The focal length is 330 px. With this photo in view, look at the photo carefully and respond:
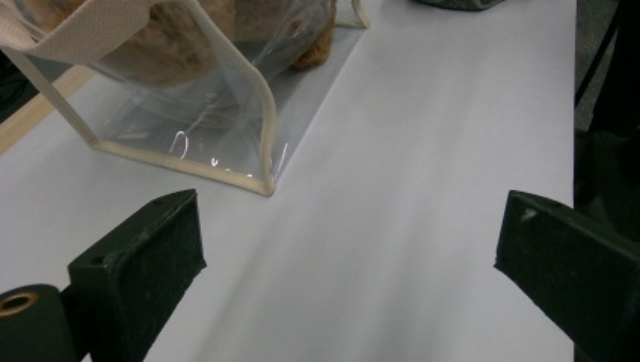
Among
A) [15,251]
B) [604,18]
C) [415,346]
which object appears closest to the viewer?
[415,346]

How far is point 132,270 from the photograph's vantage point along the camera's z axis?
0.203 feet

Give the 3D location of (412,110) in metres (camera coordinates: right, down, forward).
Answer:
(0.085, -0.064, 0.299)

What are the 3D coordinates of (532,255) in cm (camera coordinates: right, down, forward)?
(5.1, 1.8, 7.8)

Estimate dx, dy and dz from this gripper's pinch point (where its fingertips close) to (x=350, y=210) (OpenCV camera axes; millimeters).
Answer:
(14, 15, 136)

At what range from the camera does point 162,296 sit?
7.2cm

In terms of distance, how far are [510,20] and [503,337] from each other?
1.091ft

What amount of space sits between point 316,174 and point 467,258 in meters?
0.13

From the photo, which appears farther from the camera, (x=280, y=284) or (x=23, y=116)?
(x=23, y=116)

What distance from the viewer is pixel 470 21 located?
0.36 meters

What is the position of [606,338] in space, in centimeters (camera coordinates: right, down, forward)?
(5.4, 3.0, 6.2)

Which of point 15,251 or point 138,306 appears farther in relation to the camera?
point 15,251

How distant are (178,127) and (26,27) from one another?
14.1 centimetres

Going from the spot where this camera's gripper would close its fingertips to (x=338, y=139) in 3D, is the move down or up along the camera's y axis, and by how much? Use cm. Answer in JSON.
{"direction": "up", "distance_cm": 4.4}

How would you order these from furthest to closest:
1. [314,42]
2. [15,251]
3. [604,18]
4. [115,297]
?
[604,18] > [314,42] > [15,251] > [115,297]

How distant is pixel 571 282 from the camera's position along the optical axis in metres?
0.07

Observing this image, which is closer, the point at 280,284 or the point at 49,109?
the point at 280,284

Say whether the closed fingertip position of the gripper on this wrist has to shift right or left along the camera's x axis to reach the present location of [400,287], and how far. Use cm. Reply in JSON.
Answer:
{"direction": "right", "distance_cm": 4.3}

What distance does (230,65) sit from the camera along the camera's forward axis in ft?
0.65

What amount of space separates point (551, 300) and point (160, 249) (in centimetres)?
8.8

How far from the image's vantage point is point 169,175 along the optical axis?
29.2cm

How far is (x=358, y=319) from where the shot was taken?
0.20 metres

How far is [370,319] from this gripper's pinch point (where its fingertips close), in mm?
122

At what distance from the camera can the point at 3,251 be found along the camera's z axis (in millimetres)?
269

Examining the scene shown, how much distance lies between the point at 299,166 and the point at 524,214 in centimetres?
21.1

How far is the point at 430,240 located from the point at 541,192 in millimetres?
91

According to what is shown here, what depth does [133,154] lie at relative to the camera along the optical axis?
31.0 cm
